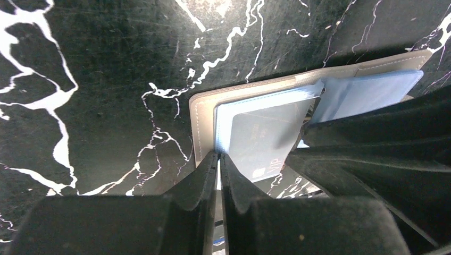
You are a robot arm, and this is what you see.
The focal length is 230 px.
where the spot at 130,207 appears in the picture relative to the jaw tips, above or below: Below.
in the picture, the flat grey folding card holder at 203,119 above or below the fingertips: Above.
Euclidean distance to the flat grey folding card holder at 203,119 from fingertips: 3 centimeters.
